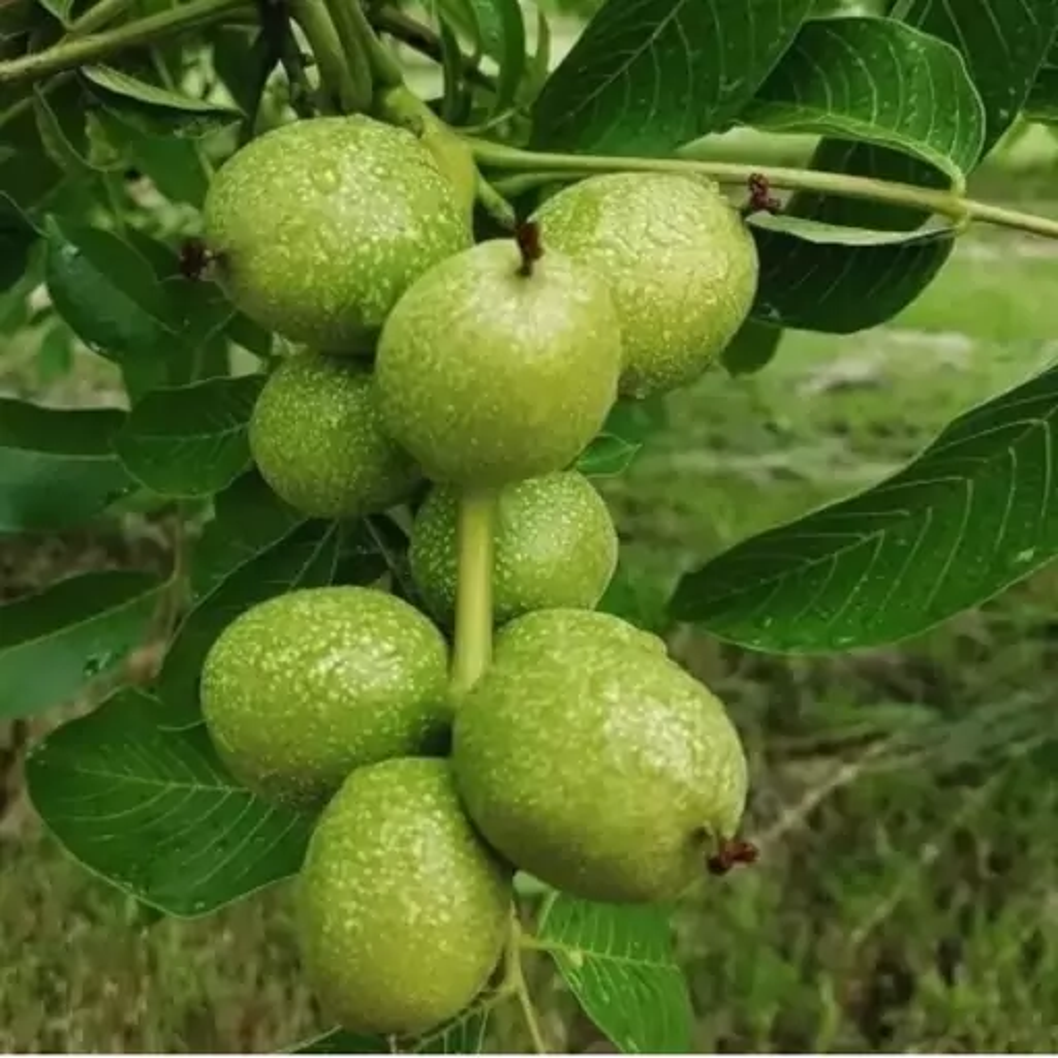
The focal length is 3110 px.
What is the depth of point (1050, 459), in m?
0.572
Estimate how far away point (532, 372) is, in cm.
47.7
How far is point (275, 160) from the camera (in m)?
0.523
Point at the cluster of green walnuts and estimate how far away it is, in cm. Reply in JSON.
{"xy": [461, 432], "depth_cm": 48.3}
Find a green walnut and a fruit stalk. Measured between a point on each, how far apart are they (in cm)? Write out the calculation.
Green walnut: at (598, 763), depth: about 45.8 cm
Fruit stalk: at (474, 587), depth: about 49.6 cm
Gap in the image plane: about 3.2 cm
Depth gap = 49.6 - 45.8 = 3.8 cm
Total distance = sqrt(gap in the image plane^2 + depth gap^2) = sqrt(3.2^2 + 3.8^2) = 5.0 cm
